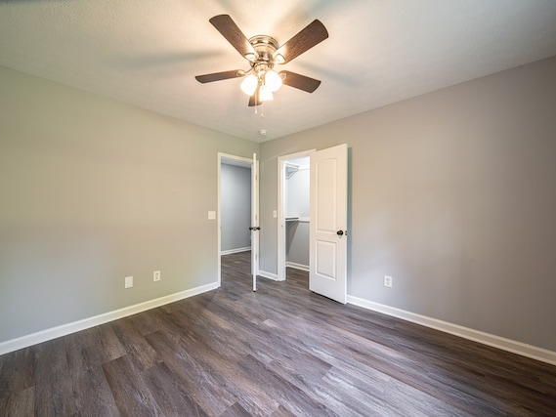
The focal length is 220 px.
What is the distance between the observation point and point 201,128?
10.6 feet

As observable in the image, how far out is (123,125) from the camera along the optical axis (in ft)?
8.08

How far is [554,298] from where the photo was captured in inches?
75.6

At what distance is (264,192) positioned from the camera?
4042 millimetres

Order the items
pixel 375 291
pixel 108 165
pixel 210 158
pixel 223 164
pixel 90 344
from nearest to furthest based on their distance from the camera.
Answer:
pixel 90 344, pixel 108 165, pixel 375 291, pixel 210 158, pixel 223 164

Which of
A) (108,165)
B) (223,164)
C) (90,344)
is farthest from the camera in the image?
(223,164)

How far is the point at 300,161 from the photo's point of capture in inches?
187

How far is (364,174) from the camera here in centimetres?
290

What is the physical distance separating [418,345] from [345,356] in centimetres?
75

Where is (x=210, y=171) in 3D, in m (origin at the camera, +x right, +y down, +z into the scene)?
(-1.05, -0.56, 3.32)

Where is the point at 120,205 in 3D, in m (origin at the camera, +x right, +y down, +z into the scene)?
(-1.82, -0.03, 2.44)

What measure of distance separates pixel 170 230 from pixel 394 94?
3.12m

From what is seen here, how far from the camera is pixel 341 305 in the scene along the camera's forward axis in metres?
2.95

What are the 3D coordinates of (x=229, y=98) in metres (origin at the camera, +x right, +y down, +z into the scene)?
(-0.55, -1.22, 2.42)

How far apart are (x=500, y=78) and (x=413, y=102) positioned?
657 millimetres

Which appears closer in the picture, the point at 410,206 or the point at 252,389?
the point at 252,389

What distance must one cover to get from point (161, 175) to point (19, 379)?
2.15 m

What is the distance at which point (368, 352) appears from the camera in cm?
200

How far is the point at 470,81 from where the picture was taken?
222cm

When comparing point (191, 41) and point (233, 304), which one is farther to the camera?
point (233, 304)

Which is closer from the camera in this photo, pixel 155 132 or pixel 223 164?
pixel 155 132

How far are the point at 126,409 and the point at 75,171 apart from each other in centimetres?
213

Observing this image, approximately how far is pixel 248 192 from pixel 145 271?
4066 millimetres
